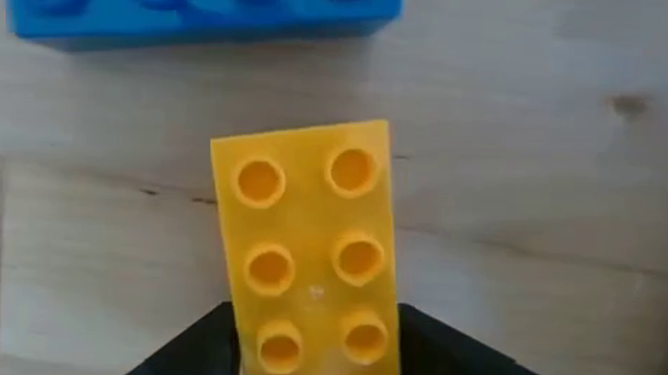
<question>If the blue block at pixel (203, 9) were shoved to the left across the picture, would it head toward the edge or the middle?</question>
<answer>the edge</answer>
<question>With pixel x increasing to the right, is the image centre's x minus the blue block at pixel (203, 9)'s x-coordinate negative or positive?</question>
<answer>positive</answer>
<question>If the gripper ignored the item closer to the image's top edge, which of the blue block at pixel (203, 9) or the yellow block at pixel (313, 272) would it pick?</question>
<answer>the yellow block</answer>
<question>Working up from the photo's lower edge, would the yellow block at pixel (313, 272) be met sooner than the blue block at pixel (203, 9)?</question>
<answer>yes</answer>
